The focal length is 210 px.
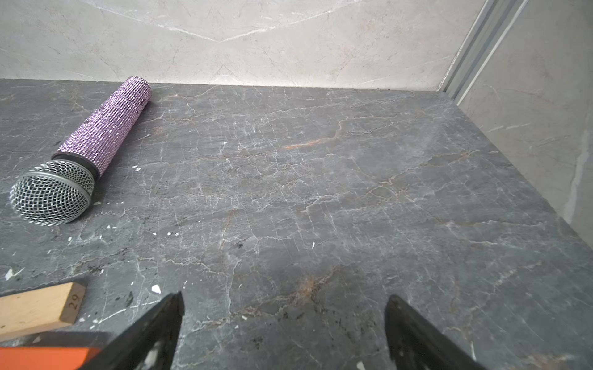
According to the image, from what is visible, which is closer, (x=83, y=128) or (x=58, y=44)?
(x=83, y=128)

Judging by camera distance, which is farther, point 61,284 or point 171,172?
point 171,172

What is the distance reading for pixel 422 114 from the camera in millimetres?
333

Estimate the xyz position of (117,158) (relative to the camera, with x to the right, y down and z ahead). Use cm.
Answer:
(-20.9, -3.1, 26.0)

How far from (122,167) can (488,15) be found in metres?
0.58

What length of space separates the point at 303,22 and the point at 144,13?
0.27 metres

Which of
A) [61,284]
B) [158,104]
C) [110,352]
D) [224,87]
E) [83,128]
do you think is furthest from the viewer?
[224,87]

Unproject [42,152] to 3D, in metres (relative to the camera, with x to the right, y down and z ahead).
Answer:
(-0.309, -0.040, 0.265)

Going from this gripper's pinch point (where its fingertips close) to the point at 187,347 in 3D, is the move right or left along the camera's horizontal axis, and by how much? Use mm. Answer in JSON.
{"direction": "left", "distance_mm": 66}

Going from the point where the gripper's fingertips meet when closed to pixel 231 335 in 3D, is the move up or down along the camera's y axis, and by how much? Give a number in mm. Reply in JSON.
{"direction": "down", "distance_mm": 51}

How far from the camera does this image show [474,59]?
36.4 cm

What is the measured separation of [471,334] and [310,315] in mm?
118

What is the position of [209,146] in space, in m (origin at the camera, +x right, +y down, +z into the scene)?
(-0.100, -0.048, 0.277)

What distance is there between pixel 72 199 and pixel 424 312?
0.31 meters

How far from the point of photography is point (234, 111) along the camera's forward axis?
33.1 centimetres

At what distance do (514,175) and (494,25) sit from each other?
0.812 feet

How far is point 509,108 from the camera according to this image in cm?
32.3

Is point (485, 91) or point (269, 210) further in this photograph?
point (485, 91)

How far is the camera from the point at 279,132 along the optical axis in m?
0.30

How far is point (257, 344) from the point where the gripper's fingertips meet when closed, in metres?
0.08

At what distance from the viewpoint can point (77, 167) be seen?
198 millimetres

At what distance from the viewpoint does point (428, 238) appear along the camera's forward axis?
0.653ft

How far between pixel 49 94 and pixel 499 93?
760 mm

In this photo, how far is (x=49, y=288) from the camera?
0.15m

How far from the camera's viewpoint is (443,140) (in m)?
0.29

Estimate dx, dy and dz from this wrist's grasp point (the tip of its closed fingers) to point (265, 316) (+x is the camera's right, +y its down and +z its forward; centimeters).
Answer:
(-1.3, 4.3, 6.2)

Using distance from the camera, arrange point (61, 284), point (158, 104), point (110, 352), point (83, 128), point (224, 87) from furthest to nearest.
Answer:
1. point (224, 87)
2. point (158, 104)
3. point (83, 128)
4. point (61, 284)
5. point (110, 352)
